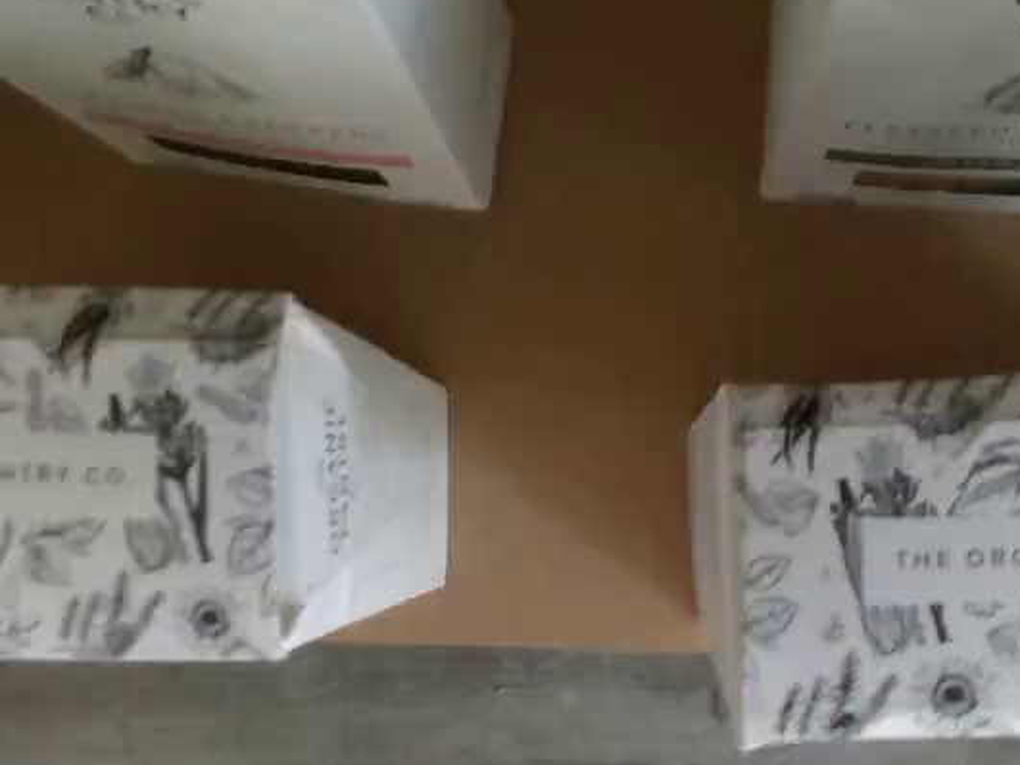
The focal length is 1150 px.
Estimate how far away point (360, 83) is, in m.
0.27
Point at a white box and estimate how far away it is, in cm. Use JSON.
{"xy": [339, 75], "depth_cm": 26.7}
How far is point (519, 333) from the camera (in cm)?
38.6
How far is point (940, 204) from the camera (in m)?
0.38
